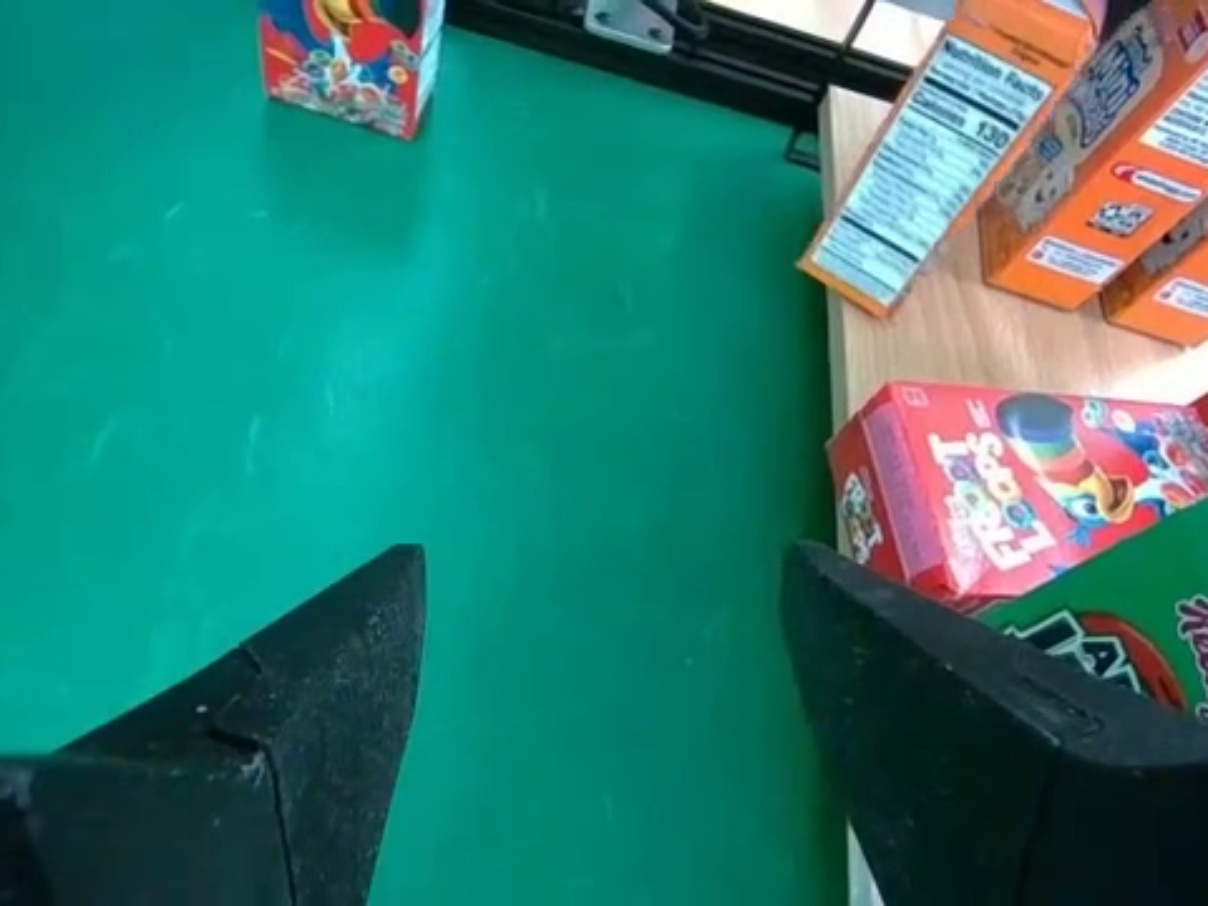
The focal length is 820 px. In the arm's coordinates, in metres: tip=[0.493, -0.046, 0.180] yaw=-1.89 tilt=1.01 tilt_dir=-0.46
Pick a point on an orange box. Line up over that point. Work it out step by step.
Orange box: at (990, 79)
Spot straight below the gripper: (458, 839)
Error right in the picture ≈ 0.131 m
Error up in the picture ≈ 0.190 m
Picture right, in the arm's axes = (cos(yaw), sin(yaw)) = (cos(-1.89), sin(-1.89)) = (-0.314, -0.949)
Picture up, in the arm's axes = (-sin(yaw), cos(yaw)) = (0.949, -0.314)
Move = error right × picture right + error up × picture up = 0.131 × (-0.314, -0.949) + 0.190 × (0.949, -0.314) = (0.139, -0.184) m
Goal = tip + move = (0.493, -0.046) + (0.139, -0.184) = (0.632, -0.230) m
Length of the move = √(0.139² + (-0.184)²) = 0.231 m
Lined up before moving (within 0.02 m)? 0.231 ≥ 0.02, so no
